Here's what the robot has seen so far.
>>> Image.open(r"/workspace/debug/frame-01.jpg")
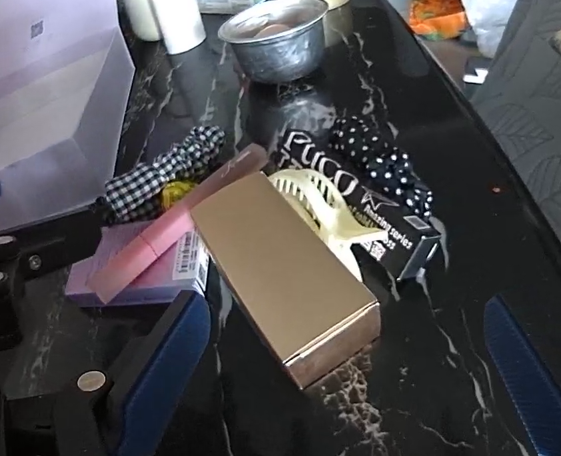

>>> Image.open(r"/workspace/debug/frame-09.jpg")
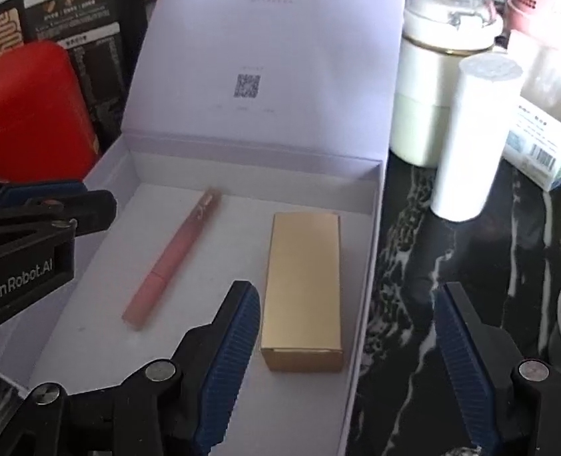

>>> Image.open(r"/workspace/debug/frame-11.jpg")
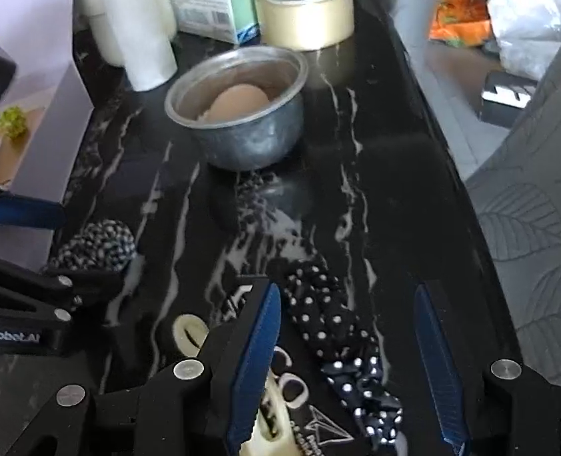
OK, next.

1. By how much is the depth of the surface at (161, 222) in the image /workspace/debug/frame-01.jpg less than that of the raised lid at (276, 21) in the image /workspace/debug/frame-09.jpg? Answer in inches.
2.9
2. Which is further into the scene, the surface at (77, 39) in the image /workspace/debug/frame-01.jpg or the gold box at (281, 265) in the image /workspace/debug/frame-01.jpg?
surface at (77, 39) in the image /workspace/debug/frame-01.jpg
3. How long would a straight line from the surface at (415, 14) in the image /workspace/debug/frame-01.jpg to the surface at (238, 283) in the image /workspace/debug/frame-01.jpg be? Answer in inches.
77.4
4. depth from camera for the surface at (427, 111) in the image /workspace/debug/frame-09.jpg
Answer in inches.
11.7
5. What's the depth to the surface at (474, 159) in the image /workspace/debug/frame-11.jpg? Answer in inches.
47.7
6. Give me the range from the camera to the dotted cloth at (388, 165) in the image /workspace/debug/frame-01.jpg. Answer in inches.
8.5
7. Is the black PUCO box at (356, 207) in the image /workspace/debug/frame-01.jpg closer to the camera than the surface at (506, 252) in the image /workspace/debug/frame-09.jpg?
yes
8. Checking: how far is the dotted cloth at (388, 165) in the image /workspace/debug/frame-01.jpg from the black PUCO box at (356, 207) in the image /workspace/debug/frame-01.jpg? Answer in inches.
1.3
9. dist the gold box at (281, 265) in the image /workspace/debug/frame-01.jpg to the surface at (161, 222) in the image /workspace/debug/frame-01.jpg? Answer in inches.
3.2
